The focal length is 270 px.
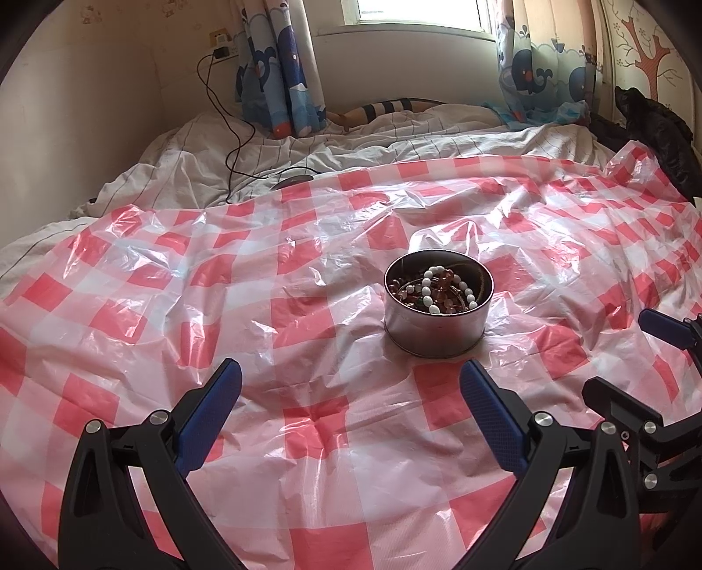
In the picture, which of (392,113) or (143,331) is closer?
(143,331)

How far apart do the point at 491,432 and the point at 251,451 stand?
167mm

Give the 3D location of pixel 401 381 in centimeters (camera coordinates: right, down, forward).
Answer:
(4.0, 7.3, 19.4)

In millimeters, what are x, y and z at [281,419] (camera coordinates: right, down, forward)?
(-54, 108, 195)

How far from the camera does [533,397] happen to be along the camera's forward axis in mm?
159

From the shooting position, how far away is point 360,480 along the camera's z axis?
14.3 centimetres

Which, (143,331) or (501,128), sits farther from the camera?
(501,128)

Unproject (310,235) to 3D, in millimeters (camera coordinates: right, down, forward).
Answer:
(-51, -67, 356)

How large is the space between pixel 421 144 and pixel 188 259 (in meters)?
0.593

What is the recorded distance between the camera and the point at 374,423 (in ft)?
0.567

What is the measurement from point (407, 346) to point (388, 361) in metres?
0.022

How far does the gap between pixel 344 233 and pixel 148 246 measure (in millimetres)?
304

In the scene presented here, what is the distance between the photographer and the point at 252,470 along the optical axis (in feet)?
0.489

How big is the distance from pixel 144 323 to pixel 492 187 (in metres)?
0.557

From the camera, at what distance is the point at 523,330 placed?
208 mm

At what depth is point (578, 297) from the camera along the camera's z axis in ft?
0.681

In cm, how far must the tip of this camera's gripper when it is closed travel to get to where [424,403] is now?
8.7

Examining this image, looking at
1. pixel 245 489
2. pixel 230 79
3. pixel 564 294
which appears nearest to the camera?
pixel 245 489

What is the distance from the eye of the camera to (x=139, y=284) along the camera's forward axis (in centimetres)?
26.8

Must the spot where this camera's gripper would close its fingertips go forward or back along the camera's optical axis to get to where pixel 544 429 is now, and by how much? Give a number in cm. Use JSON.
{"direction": "back", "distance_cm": 7.4}

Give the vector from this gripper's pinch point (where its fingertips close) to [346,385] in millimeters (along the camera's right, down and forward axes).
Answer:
(-2, 45, 76)

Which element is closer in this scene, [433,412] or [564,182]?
[433,412]

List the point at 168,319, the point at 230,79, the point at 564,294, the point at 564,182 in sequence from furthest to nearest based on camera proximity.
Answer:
the point at 230,79
the point at 564,182
the point at 168,319
the point at 564,294

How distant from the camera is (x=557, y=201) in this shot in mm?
403

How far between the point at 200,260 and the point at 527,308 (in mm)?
417

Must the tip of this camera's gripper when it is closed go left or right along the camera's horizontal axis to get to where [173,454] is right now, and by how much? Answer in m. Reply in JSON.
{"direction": "left", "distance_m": 0.049}

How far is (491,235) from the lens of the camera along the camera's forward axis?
0.323 meters
